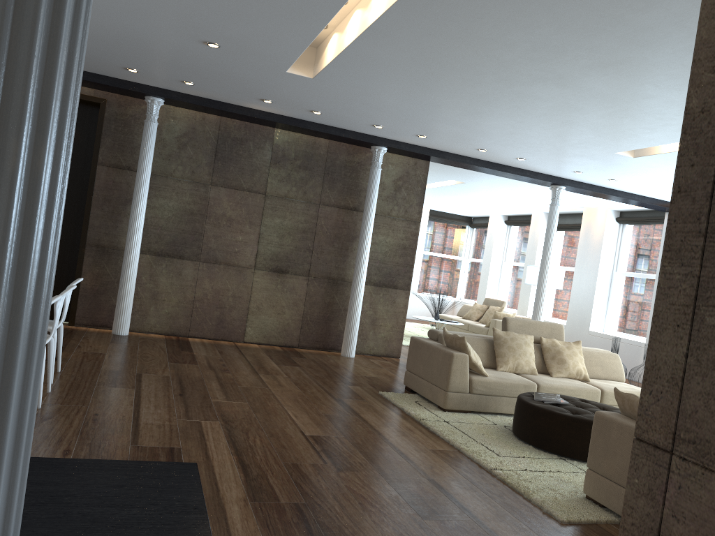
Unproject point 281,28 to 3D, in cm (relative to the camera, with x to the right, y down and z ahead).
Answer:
(-59, -185, 479)

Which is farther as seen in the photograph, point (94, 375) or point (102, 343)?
point (102, 343)

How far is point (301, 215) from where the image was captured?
27.6 feet

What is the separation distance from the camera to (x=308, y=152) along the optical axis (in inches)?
331

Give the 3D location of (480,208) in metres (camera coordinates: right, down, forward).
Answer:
(2.93, -1.42, 14.71)

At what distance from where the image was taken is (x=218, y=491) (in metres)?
3.25

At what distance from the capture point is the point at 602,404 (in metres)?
5.56

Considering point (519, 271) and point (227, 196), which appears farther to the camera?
point (519, 271)

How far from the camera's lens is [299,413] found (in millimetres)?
5078

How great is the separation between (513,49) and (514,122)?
6.79 feet

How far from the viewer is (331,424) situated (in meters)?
4.89

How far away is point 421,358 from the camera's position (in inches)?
254

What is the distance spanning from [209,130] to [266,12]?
3.69 meters

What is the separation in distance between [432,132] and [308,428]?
4.25 meters

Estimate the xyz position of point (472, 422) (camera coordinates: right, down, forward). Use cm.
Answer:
(104, 140, 561)

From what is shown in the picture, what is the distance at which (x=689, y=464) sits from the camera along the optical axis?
117cm

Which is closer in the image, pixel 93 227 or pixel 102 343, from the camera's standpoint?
pixel 102 343

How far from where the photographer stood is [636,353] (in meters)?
10.6

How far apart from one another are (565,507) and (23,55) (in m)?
3.98

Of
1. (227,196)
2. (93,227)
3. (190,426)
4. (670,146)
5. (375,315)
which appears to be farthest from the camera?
(375,315)

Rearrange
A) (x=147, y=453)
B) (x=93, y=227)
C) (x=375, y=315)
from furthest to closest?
(x=375, y=315)
(x=93, y=227)
(x=147, y=453)

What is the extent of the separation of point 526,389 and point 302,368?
8.15 feet

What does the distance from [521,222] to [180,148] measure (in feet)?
30.3
